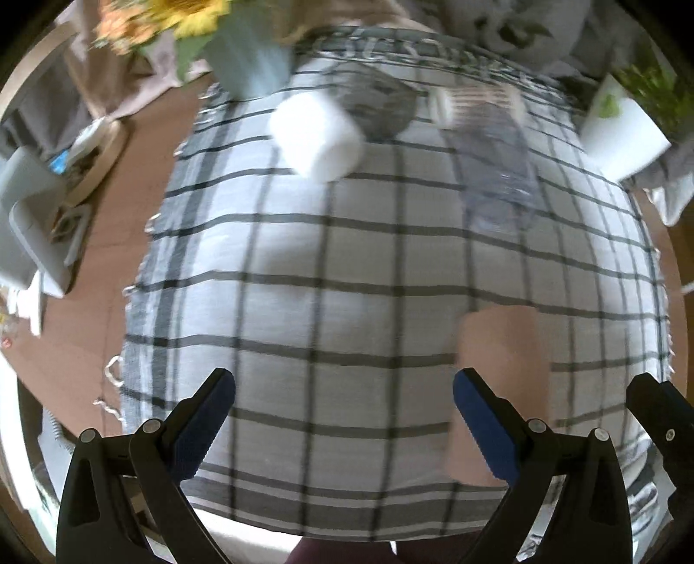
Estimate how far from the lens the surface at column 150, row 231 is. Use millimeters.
226

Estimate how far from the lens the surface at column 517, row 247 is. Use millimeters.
206

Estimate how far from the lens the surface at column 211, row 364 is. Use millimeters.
189

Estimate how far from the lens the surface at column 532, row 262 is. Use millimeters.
202

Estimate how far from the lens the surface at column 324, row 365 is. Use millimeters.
187

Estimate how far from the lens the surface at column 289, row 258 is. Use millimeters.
209

